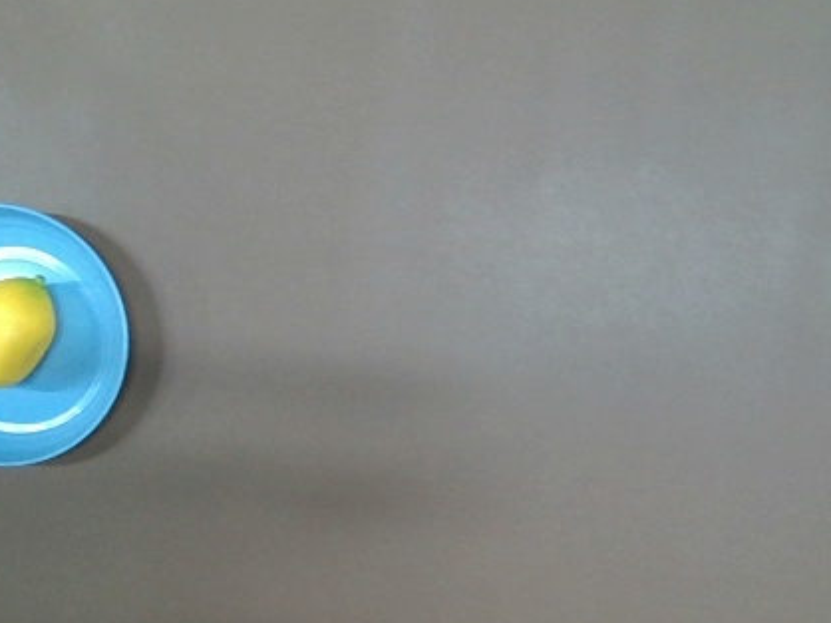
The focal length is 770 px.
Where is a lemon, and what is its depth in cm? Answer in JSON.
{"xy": [2, 329], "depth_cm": 53.6}
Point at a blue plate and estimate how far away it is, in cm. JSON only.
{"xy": [62, 418], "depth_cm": 59.0}
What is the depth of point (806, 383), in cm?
58.2
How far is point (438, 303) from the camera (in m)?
0.586
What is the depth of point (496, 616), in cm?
60.5
